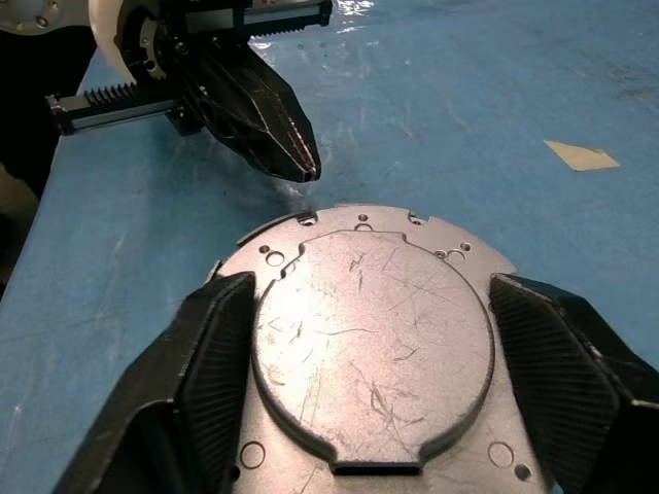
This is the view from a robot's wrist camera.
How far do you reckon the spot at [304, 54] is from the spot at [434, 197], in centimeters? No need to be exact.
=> 19 centimetres
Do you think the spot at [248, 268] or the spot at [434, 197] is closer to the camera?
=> The spot at [248, 268]
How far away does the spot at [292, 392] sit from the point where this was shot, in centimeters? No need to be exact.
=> 8 centimetres
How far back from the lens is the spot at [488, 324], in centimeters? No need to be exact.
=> 9 centimetres
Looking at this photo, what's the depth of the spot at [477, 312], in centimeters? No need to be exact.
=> 9 centimetres
